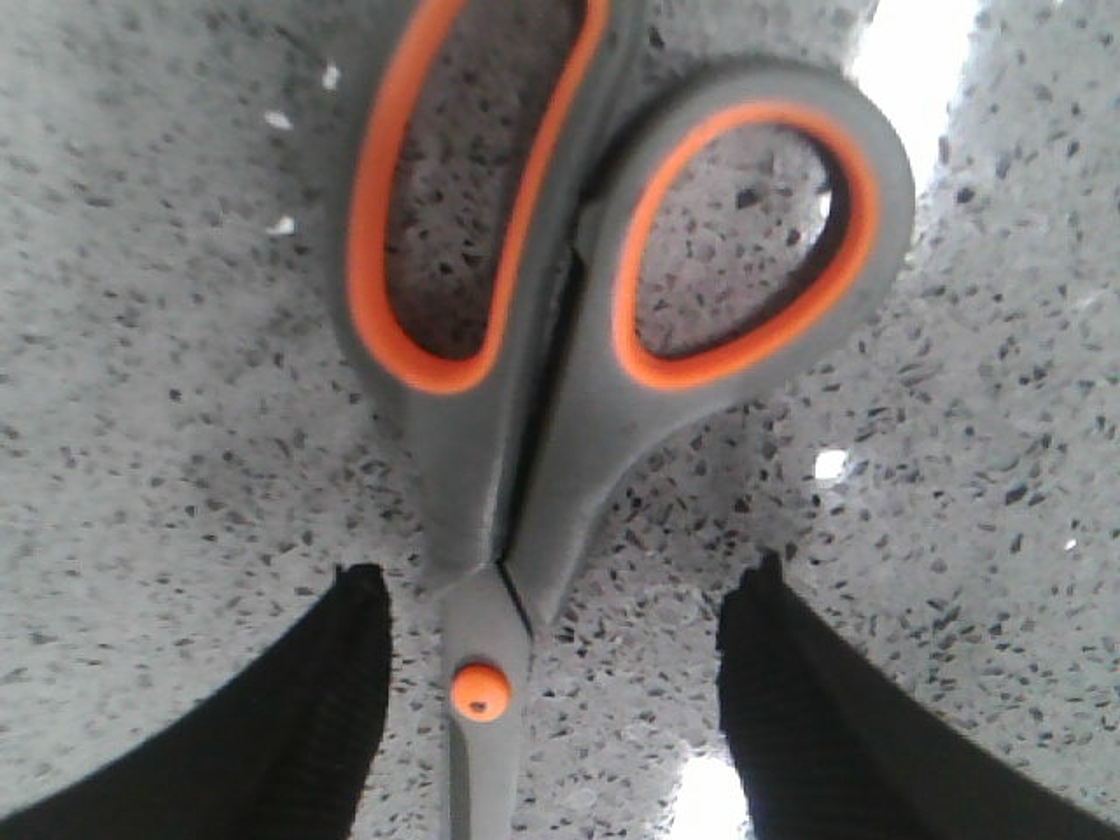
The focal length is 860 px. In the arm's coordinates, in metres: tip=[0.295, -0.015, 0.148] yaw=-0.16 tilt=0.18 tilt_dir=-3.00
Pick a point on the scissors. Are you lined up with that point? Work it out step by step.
Scissors: pixel (578, 335)
Going straight down, the gripper lands at: (582, 533)
Error right in the picture ≈ -0.002 m
Error up in the picture ≈ 0.033 m
Picture right, in the arm's axes = (cos(yaw), sin(yaw)) = (cos(-0.16), sin(-0.16)) = (0.987, -0.159)
Picture up, in the arm's axes = (-sin(yaw), cos(yaw)) = (0.159, 0.987)
Move = error right × picture right + error up × picture up = -0.002 × (0.987, -0.159) + 0.033 × (0.159, 0.987) = (0.003, 0.033) m
Goal = tip + move = (0.295, -0.015) + (0.003, 0.033) = (0.298, 0.018) m
Length of the move = √(0.003² + 0.033²) = 0.033 m
Lined up (within 0.02 m)? 0.033 ≥ 0.02, so no
